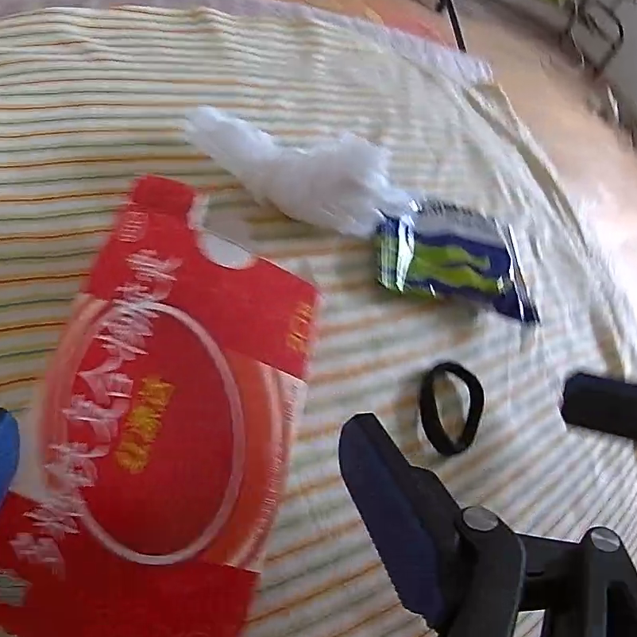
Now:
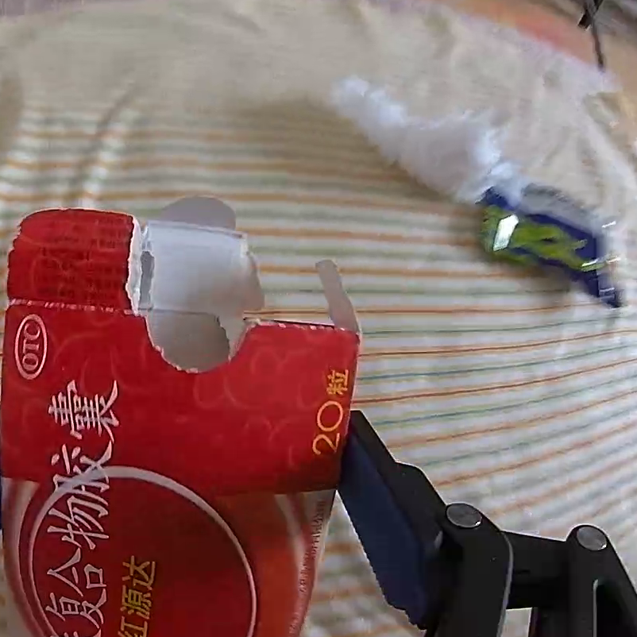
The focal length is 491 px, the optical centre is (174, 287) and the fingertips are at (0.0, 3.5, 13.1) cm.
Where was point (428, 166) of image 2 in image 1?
[307, 201]
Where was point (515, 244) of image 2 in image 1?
[415, 276]
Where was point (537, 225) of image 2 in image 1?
[437, 250]
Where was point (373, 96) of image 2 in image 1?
[236, 123]
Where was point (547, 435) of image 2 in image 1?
[478, 480]
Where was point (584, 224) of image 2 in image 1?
[487, 236]
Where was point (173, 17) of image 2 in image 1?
out of view
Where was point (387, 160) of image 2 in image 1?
[255, 199]
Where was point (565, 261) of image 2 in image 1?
[475, 285]
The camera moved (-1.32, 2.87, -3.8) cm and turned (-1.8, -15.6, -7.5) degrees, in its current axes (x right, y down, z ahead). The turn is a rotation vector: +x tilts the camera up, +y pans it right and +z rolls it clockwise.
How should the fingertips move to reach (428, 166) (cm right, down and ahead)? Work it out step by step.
In image 1: (307, 201)
Lens distortion: too large to triangulate
Estimated depth: about 20.6 cm
Right of the camera: about 12.0 cm
Down from the camera: about -5.8 cm
From the fingertips = (right, down, depth) - fingertips = (12.0, -5.8, 20.6) - (0.0, 3.5, 13.1) = (12.0, -9.3, 7.5) cm
Between the fingers? no
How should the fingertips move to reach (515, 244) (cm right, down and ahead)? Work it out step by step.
In image 1: (415, 276)
Lens distortion: too large to triangulate
Estimated depth: about 20.4 cm
Right of the camera: about 17.3 cm
Down from the camera: about -2.2 cm
From the fingertips = (right, down, depth) - fingertips = (17.3, -2.2, 20.4) - (0.0, 3.5, 13.1) = (17.3, -5.7, 7.3) cm
Between the fingers? no
